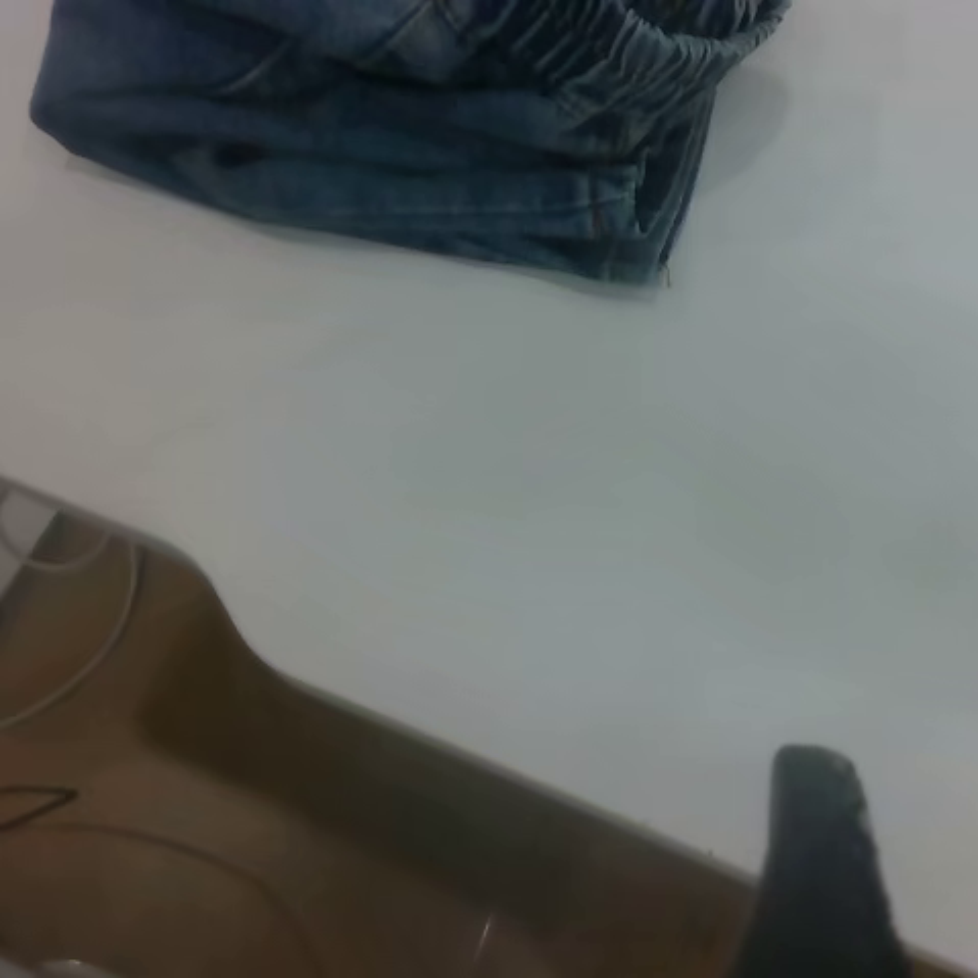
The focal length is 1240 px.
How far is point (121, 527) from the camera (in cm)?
43.5
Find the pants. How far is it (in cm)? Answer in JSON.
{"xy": [409, 119], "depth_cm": 45.0}
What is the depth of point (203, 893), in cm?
116.0
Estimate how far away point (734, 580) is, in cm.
41.6
